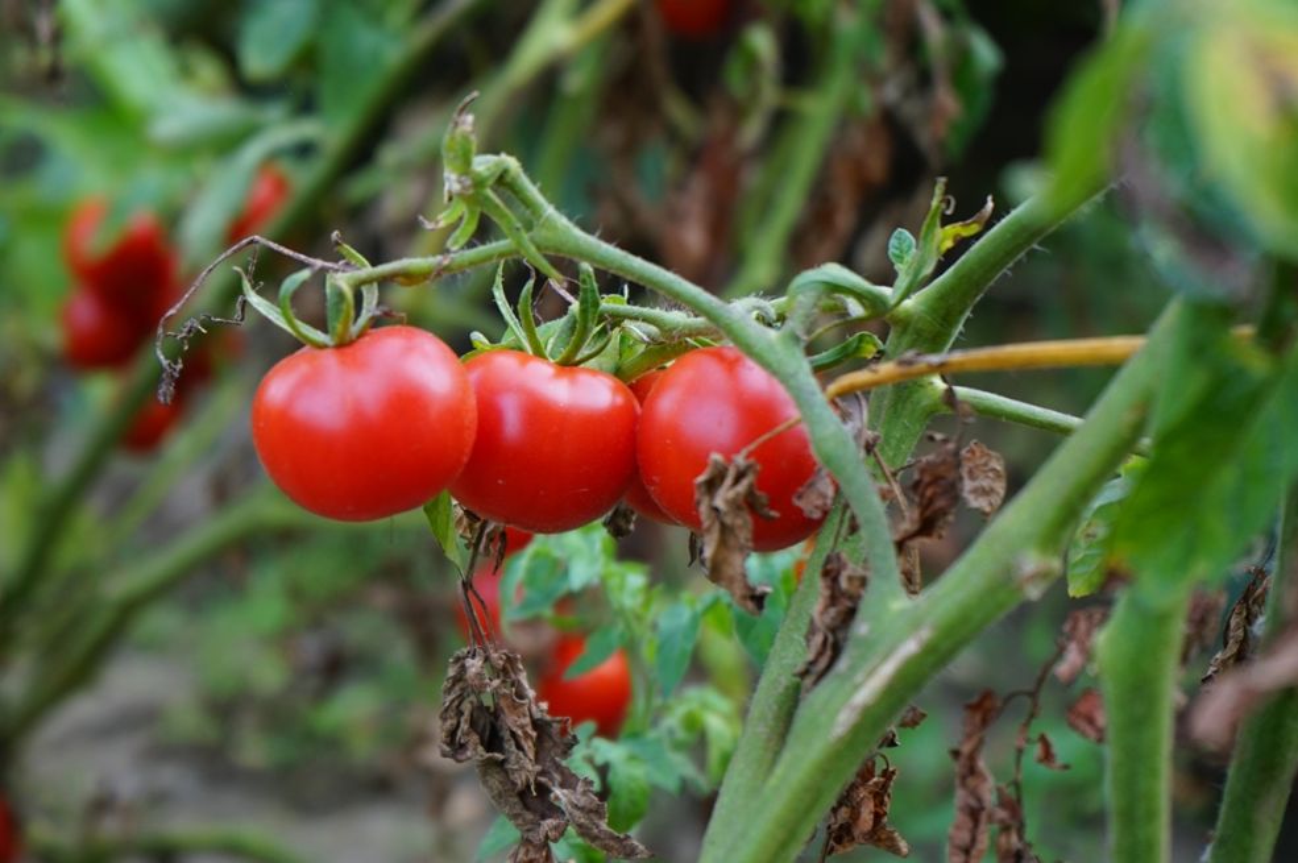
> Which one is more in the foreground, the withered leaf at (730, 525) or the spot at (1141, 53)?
The spot at (1141, 53).
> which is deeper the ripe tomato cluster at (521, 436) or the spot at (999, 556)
The ripe tomato cluster at (521, 436).
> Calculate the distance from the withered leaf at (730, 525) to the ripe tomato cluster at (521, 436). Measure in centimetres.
7.6 centimeters.
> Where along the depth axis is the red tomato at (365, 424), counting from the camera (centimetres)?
59.8 centimeters.
